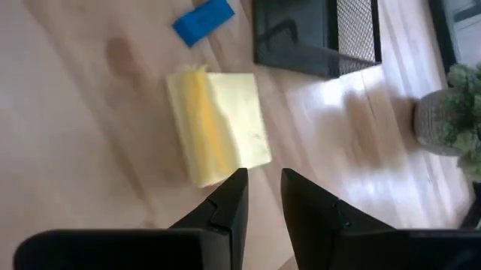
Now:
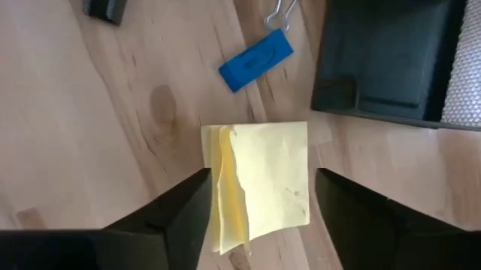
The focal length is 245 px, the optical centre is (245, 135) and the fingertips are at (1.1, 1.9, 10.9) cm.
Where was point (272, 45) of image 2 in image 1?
[216, 6]
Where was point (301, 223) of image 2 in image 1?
[265, 161]
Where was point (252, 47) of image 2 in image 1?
[201, 6]
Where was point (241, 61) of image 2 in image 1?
[194, 16]
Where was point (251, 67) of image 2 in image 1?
[202, 24]
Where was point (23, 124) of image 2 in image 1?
out of view
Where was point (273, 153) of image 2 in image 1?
[233, 99]
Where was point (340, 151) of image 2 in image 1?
[280, 100]
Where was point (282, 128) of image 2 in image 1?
[236, 78]
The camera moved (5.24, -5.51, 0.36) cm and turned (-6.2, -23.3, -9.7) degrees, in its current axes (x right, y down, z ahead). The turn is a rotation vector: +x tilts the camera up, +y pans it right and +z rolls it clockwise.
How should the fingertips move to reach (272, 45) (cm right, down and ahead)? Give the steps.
Same point in image 1: (216, 6)
Lens distortion: small
Corrected for the turn = (216, 6) rotated by (6.2, 23.3, 9.7) degrees = (347, -33)
Shift in y = -33 - 45 = -78 px
Pixels from centre = -33 - 135 = -168 px
Depth = (focal length × move down - pixels from centre × move ahead) / shift = (245 × (-5.51) - (-168) × 0.36) / (-78) = (-1349.95 - (-60.48)) / (-78) = -1289.47 / (-78) = 16.5 cm
Right of the camera = (x - centre x) × depth / focal length = (272 - 245) × 16.5 / 245 = 1.8 cm
Down from the camera = (y - centre y) × depth / focal length = (45 - 135) × 16.5 / 245 = -6.1 cm
From the fingertips = (right, down, depth) - fingertips = (1.8, -6.1, 16.5) - (1.1, 1.9, 10.9) = (0.7, -8.0, 5.6) cm
Is that point where the fingertips would close? no
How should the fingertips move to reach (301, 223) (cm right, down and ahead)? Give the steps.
Same point in image 1: (265, 161)
Lens distortion: small
Corrected for the turn = (265, 161) rotated by (6.2, 23.3, 9.7) degrees = (371, 148)
Shift in y = 148 - 223 = -75 px
Pixels from centre = 148 - 135 = 13 px
Depth = (focal length × move down - pixels from centre × move ahead) / shift = (245 × (-5.51) - 13 × 0.36) / (-75) = (-1349.95 - 4.68) / (-75) = -1354.63 / (-75) = 18.1 cm
Right of the camera = (x - centre x) × depth / focal length = (301 - 245) × 18.1 / 245 = 4.1 cm
Down from the camera = (y - centre y) × depth / focal length = (223 - 135) × 18.1 / 245 = 6.5 cm
From the fingertips = (right, down, depth) - fingertips = (4.1, 6.5, 18.1) - (1.1, 1.9, 10.9) = (3.0, 4.6, 7.2) cm
Is that point where the fingertips would close? no
